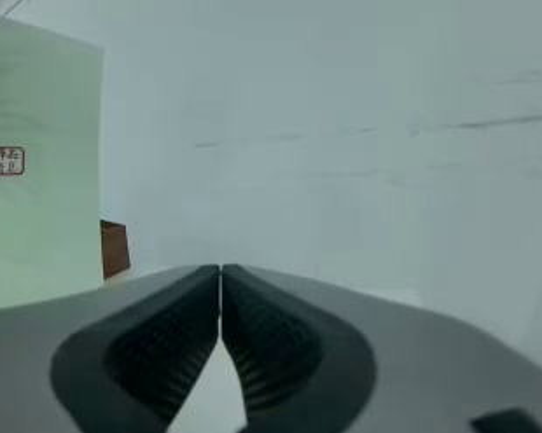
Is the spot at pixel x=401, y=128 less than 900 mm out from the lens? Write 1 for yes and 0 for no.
1

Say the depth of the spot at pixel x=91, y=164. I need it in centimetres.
27.6 cm

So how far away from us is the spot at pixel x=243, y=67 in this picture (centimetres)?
66.4 cm

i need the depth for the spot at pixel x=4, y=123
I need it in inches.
6.5 in

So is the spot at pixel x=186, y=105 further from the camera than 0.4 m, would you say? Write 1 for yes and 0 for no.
1

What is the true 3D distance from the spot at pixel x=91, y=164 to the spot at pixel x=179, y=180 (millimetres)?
547 mm

